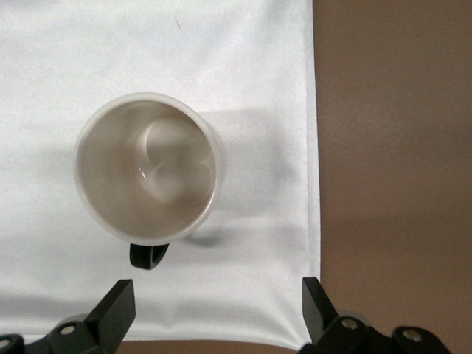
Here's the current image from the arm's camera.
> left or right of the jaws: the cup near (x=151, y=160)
left
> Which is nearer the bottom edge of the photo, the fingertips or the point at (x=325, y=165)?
the fingertips
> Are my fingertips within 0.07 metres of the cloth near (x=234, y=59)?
no
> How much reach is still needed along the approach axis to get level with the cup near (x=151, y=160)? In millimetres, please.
approx. 104 millimetres
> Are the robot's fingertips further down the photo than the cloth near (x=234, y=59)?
yes
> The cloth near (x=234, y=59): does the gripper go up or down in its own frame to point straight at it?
up
